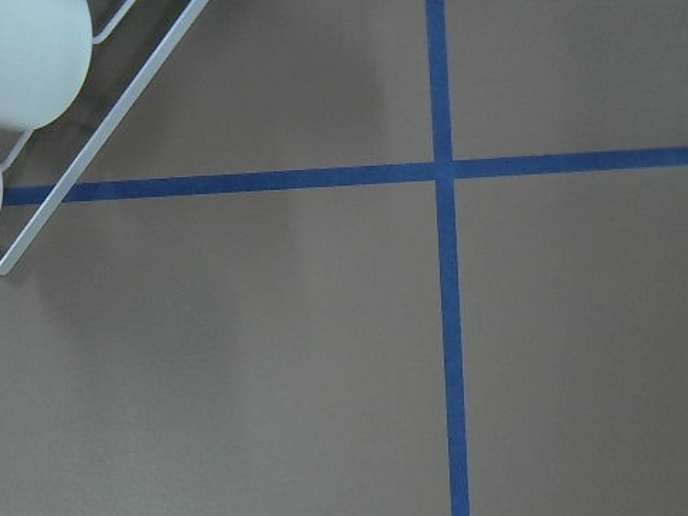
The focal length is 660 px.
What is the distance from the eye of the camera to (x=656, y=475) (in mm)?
351

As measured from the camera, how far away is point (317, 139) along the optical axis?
357 mm

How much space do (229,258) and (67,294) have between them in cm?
9.2

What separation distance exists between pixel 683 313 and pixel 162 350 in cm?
28.1

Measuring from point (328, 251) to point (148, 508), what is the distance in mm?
175

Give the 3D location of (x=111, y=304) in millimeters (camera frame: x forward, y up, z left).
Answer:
(362, -25, 128)

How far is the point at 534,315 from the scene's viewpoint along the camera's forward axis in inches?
13.90

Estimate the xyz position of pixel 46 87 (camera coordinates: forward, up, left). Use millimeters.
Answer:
(262, 67, 117)

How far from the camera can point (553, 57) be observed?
0.352 meters

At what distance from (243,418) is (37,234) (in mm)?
152

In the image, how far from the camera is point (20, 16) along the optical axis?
0.805ft

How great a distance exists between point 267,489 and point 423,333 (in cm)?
12.2

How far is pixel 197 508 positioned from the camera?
1.184 ft

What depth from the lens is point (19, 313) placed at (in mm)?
364

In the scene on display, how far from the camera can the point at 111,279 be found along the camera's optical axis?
36.2 cm

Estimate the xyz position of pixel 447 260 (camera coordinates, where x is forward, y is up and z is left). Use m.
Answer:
(0.355, -0.001, -0.056)

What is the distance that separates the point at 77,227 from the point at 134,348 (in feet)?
0.239

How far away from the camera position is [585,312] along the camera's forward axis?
0.352 metres
